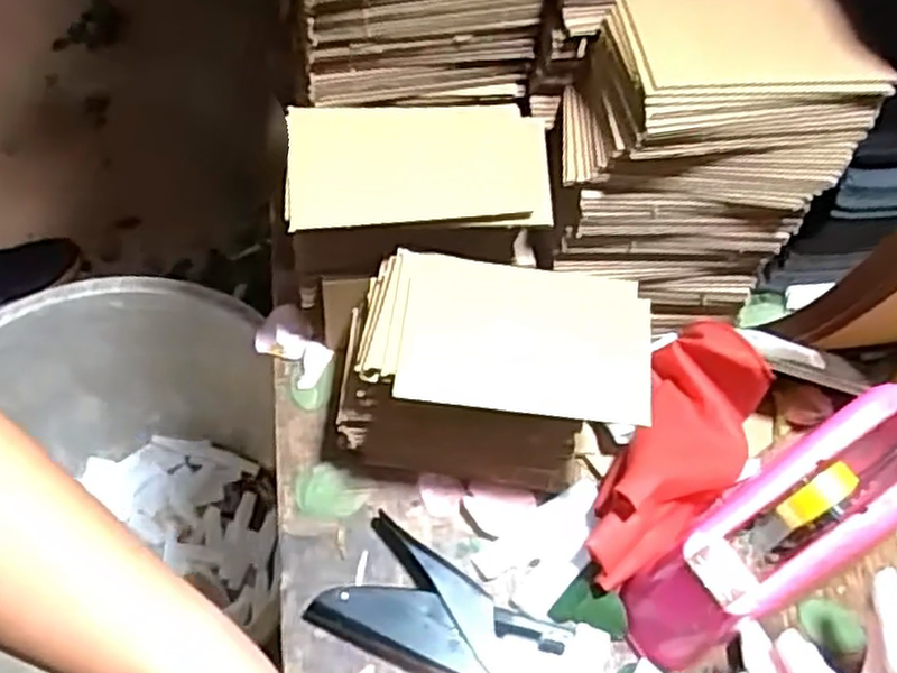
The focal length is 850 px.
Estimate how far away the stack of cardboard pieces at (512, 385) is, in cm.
52.9
